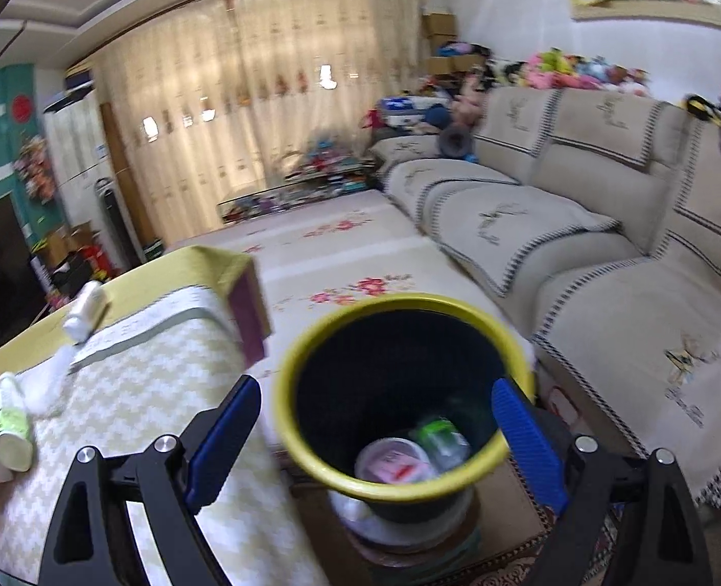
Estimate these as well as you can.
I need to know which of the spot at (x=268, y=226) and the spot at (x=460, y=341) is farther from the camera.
The spot at (x=268, y=226) lies farther out.
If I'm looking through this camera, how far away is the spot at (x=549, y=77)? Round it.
The camera is 46 in from the spot at (x=549, y=77).
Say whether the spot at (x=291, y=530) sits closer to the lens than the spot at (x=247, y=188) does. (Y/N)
Y.
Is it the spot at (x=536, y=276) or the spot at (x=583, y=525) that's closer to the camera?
Looks like the spot at (x=583, y=525).
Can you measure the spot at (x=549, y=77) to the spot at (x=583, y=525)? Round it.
It's about 75 in.
